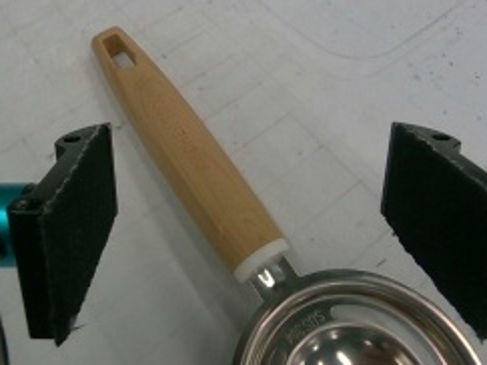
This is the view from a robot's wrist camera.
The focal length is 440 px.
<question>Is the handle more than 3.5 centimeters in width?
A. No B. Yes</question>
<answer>A.</answer>
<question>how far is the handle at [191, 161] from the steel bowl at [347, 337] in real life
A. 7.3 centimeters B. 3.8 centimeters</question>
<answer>A.</answer>
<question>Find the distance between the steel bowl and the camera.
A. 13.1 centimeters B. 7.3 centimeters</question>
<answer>A.</answer>
